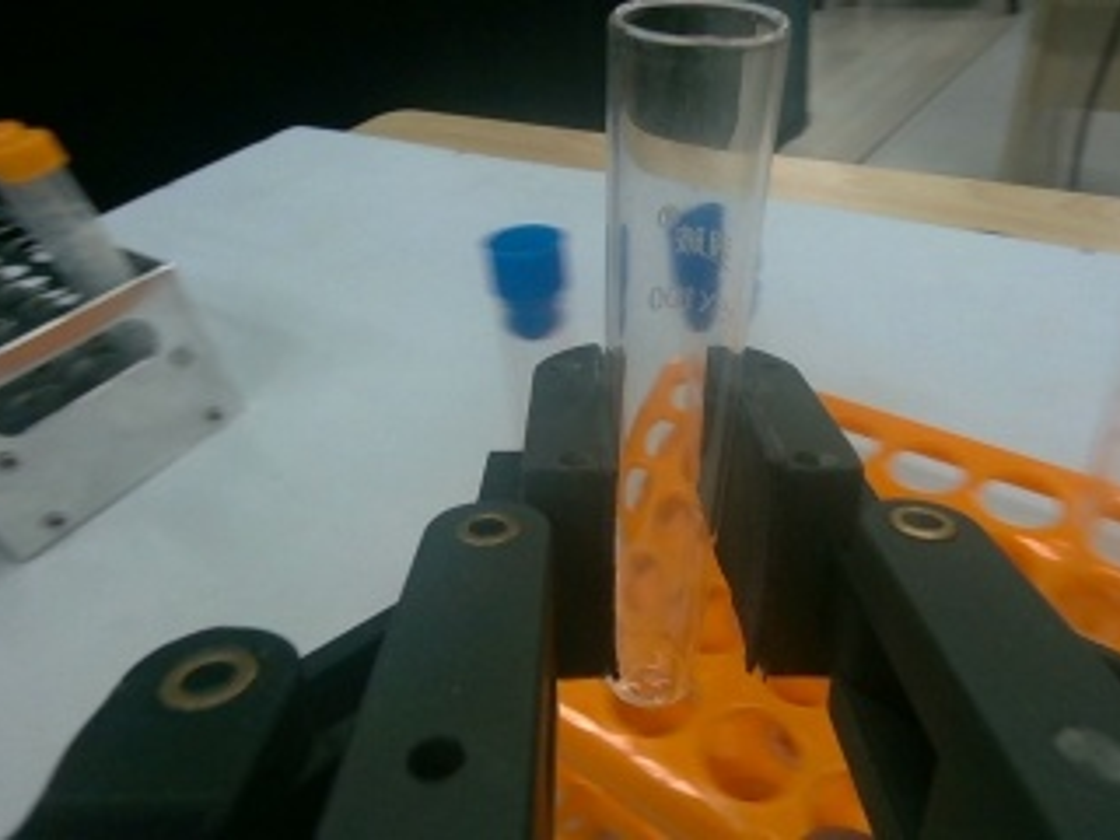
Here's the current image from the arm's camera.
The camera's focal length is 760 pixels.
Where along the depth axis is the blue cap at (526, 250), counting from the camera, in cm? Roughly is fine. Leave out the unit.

15

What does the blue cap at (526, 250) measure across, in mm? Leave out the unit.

14

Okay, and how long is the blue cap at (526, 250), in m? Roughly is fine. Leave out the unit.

0.02

